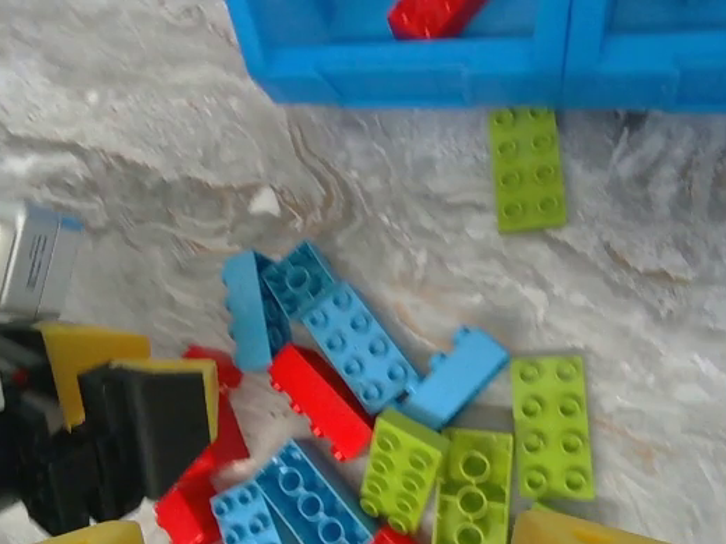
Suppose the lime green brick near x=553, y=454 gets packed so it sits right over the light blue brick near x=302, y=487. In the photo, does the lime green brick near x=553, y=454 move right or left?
Left
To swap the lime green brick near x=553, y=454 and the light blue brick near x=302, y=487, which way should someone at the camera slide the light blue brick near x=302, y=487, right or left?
Right
